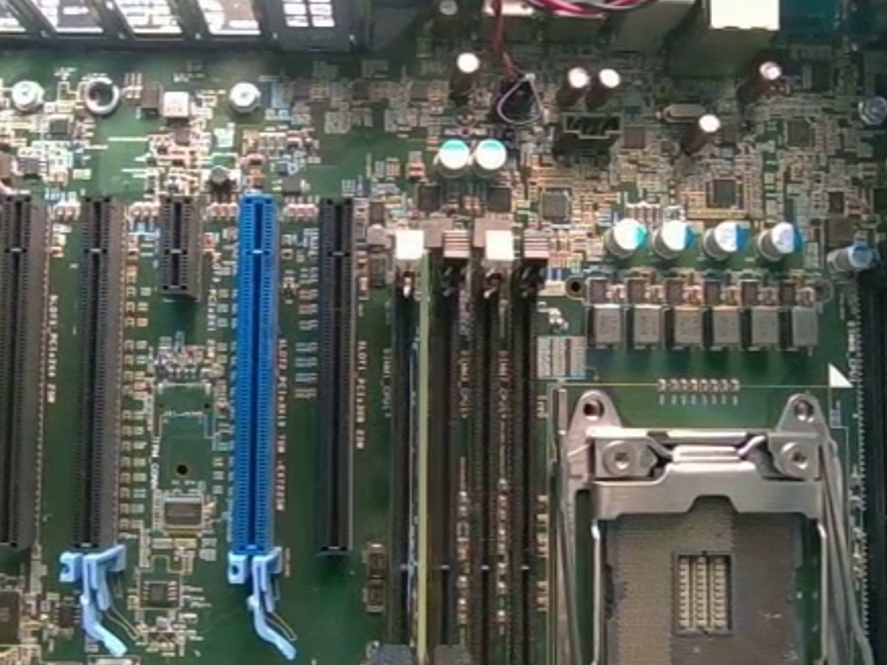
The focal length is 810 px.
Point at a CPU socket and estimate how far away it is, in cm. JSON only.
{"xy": [702, 576], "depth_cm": 20.7}
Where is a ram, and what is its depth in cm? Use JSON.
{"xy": [425, 453], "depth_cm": 20.7}
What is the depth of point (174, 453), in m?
0.21
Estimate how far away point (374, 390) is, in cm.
21.2
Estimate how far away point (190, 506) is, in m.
0.21
